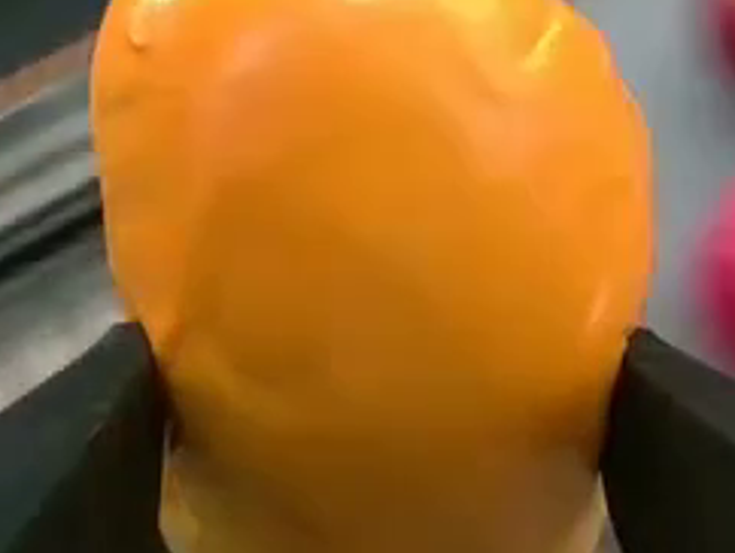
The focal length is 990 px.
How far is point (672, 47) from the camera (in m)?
0.453
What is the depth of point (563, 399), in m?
0.092
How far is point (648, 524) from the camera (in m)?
0.090
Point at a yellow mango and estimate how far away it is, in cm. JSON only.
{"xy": [375, 262], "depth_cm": 8.7}
